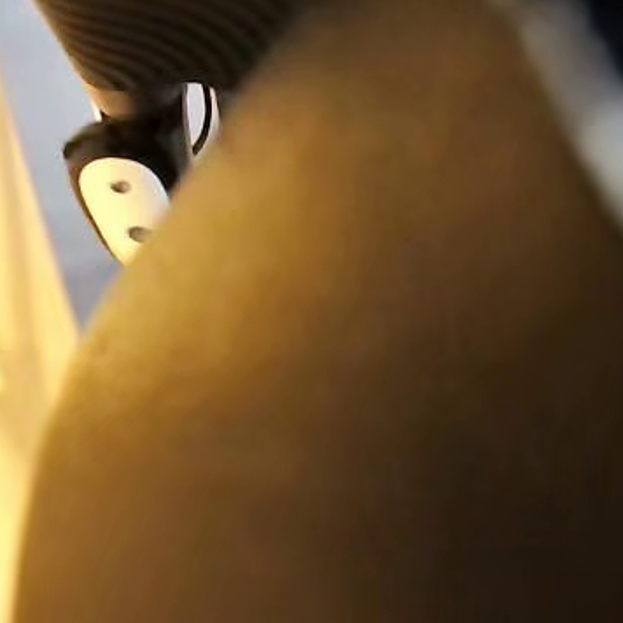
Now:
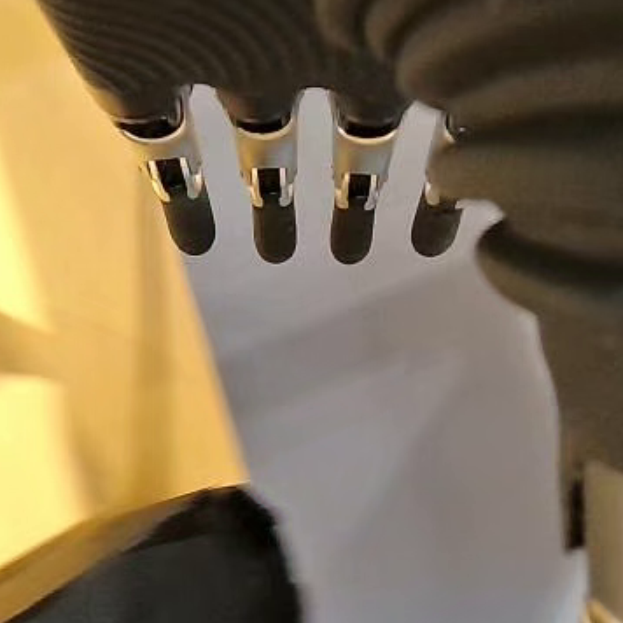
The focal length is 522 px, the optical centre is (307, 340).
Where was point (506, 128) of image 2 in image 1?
moved
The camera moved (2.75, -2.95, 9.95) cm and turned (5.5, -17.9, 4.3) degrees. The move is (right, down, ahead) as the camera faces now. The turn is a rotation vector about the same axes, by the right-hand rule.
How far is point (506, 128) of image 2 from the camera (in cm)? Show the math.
In image 1: it moved, so can't triangulate
Depth ≈ 5.9 cm
